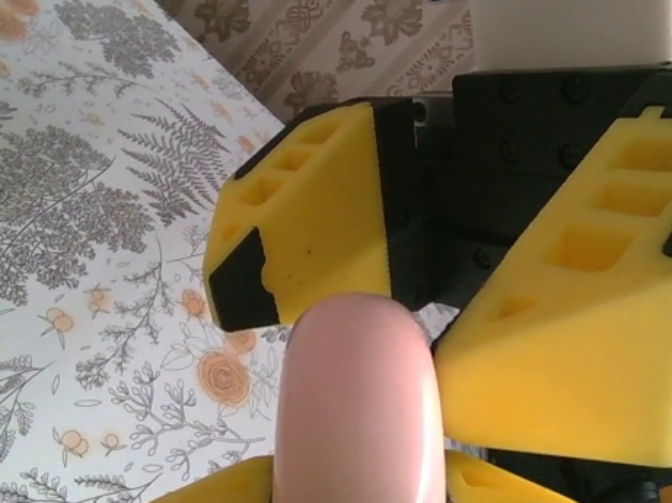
Input: Find the distance between the spot at pixel [655, 76] and the camera. Tell me briefly.
Output: It's 109 millimetres away.
Input: Camera distance of the spot at pixel [284, 131]? Tell me briefly.
Output: The depth is 155 millimetres.
Input: i need the depth for the spot at pixel [440, 34]
Tell me briefly.
Output: Estimated at 623 millimetres.
Input: Now find how far the spot at pixel [252, 126] is from the spot at pixel [239, 404]. Tell me briefly.
Output: 321 millimetres or so.
